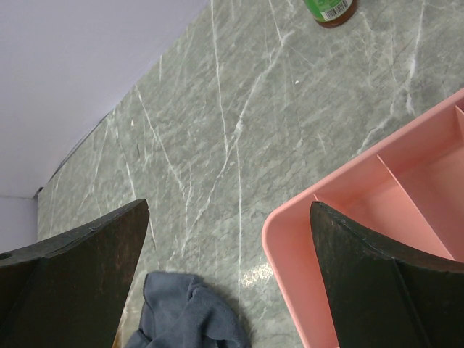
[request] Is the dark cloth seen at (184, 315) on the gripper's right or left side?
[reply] Left
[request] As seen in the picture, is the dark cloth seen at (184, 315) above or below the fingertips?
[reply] Below
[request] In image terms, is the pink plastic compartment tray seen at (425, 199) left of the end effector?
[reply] No
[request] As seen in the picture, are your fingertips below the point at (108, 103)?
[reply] Yes
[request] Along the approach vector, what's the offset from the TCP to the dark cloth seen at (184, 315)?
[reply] Around 1.0 centimeters
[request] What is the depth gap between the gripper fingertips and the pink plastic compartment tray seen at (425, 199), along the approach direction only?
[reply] Around 6.5 centimeters
